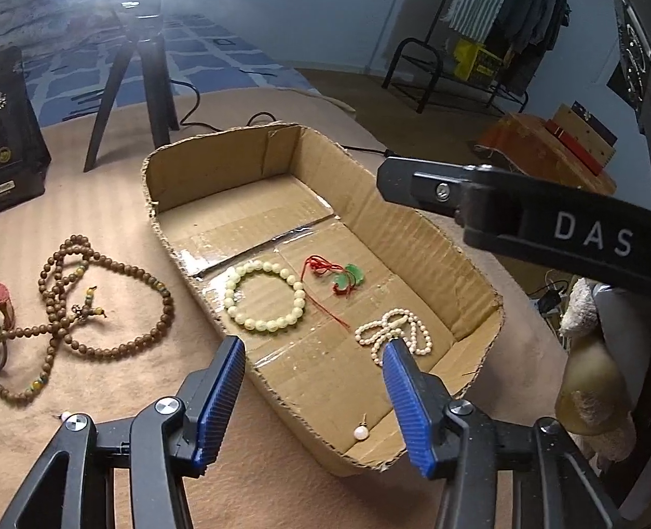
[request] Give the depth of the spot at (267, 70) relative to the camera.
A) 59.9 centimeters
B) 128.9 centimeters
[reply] A)
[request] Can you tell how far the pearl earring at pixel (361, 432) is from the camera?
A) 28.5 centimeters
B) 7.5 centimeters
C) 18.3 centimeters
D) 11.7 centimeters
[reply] C)
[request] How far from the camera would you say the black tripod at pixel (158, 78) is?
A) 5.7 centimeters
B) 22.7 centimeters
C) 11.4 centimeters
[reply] B)
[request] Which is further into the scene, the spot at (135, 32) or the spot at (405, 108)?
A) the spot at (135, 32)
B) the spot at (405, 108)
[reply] B)
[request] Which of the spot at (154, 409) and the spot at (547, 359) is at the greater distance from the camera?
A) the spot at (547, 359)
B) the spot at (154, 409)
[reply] A)
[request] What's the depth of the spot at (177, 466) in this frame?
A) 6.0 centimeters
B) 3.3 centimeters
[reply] A)
